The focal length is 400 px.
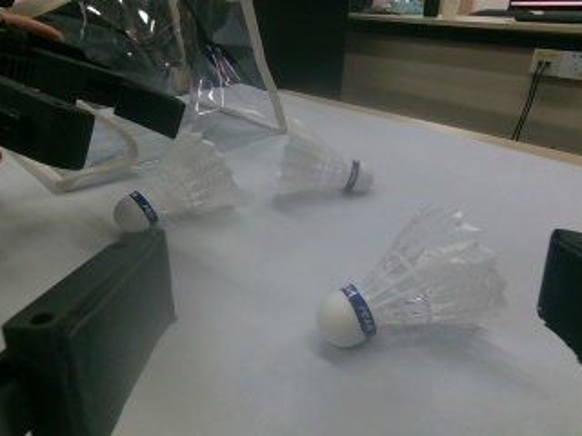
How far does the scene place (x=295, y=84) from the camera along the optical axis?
46.05 inches

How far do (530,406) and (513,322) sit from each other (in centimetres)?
5.0

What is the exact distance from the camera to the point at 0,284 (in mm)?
233

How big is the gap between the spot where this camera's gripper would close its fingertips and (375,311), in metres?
0.073

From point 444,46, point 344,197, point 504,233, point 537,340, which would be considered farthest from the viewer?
point 444,46

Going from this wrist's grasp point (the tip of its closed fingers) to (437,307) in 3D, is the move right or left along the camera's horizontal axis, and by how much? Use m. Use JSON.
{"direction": "right", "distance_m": 0.048}

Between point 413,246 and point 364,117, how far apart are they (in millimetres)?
377

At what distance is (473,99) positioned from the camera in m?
1.484

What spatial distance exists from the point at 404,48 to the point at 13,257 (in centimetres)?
166.0

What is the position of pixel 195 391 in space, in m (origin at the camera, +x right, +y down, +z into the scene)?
(-0.039, 0.072, 0.166)

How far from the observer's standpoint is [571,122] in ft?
4.232

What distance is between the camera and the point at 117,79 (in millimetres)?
232

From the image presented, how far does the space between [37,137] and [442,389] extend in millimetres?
182

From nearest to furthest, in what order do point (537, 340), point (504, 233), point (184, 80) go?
1. point (537, 340)
2. point (504, 233)
3. point (184, 80)

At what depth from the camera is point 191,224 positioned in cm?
28.7

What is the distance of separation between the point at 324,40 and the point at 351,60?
0.638 metres

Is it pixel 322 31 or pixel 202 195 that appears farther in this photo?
pixel 322 31

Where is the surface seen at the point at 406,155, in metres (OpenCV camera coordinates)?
(0.119, -0.065, 0.399)

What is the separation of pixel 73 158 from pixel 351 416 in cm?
14.3

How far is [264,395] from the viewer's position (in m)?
0.162

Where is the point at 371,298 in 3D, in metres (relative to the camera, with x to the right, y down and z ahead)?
(0.036, 0.036, 0.174)

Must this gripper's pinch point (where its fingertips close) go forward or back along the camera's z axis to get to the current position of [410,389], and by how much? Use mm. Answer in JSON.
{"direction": "forward", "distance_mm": 50}

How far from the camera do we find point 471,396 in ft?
0.516

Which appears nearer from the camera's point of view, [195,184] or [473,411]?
[473,411]

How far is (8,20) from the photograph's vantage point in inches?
8.68

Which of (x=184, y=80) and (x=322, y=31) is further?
(x=322, y=31)

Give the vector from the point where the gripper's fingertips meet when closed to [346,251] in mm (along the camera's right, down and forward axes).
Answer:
(19, 15, 141)
